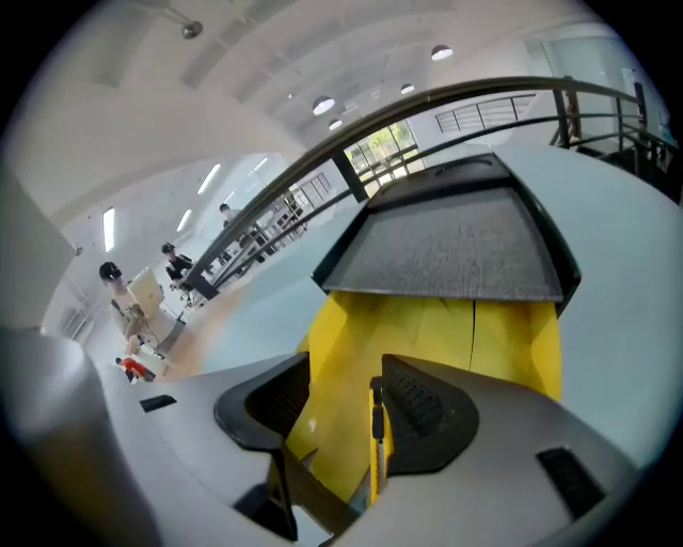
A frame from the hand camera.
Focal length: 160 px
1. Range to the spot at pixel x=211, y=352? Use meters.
0.43 meters.
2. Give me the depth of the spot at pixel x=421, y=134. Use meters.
5.03 meters.
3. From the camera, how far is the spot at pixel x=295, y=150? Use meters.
4.87 meters.
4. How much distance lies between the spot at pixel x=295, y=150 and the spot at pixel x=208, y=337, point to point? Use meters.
6.57 meters.
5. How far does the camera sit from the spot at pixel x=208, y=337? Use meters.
0.55 meters.
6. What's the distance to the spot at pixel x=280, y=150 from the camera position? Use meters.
3.98 meters.
